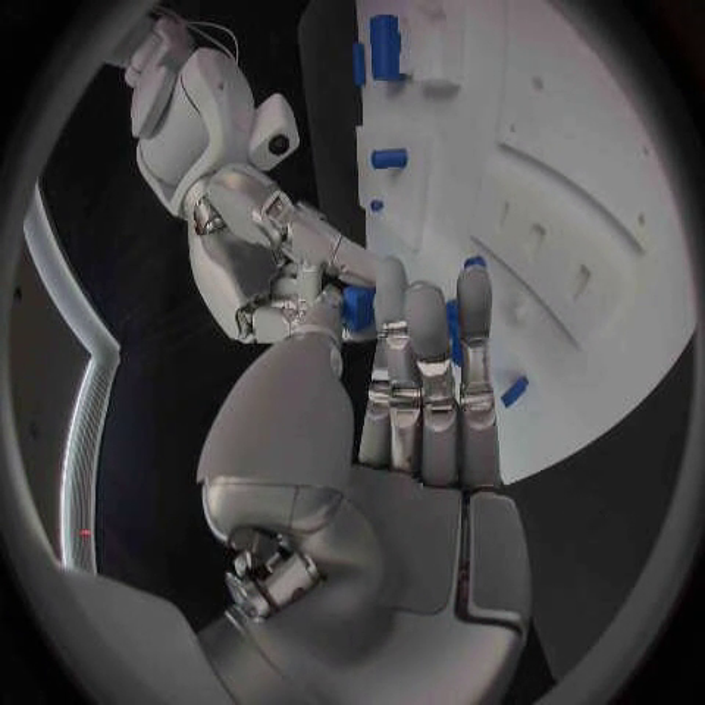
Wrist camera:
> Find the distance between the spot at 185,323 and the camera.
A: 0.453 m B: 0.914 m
B
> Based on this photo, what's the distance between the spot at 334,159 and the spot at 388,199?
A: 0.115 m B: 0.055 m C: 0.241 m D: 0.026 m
C
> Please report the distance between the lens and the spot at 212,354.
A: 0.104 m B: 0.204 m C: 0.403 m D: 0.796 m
D
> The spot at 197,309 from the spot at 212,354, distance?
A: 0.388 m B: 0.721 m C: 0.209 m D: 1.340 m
A
